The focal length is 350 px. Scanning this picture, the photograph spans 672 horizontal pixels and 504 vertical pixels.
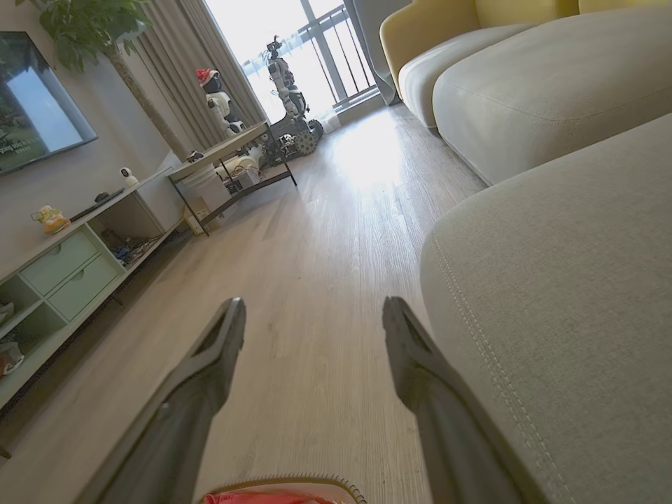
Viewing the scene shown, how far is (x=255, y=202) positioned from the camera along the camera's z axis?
8.365 feet

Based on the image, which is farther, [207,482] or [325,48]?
[325,48]

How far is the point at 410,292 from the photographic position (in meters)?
0.914

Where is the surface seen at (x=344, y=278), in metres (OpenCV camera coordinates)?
(0.023, 0.085, 1.117)

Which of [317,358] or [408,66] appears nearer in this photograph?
[317,358]

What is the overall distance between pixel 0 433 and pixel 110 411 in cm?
67.5

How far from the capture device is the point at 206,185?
234.8cm

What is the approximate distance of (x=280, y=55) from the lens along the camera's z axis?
3392 mm

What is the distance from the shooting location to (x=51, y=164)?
6.454 feet

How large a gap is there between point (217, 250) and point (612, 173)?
1.898m

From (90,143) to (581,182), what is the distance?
278.1cm

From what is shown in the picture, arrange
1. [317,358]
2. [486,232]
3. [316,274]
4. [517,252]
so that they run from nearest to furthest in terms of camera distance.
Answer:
[517,252], [486,232], [317,358], [316,274]

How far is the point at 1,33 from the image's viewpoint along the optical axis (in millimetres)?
1866

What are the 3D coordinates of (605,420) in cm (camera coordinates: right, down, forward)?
(14.7, 9.2, 19.7)

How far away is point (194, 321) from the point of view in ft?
4.350

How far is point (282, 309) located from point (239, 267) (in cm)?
56.9

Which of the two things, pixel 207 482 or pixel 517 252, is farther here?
pixel 207 482

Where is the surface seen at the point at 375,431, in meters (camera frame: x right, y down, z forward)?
(0.070, 0.324, 0.633)

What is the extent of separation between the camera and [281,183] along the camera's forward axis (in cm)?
268.2

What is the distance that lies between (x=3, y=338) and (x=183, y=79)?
286.4cm

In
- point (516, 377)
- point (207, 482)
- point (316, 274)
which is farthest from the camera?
point (316, 274)

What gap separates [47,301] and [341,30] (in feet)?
11.115

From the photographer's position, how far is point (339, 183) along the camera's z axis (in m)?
1.995
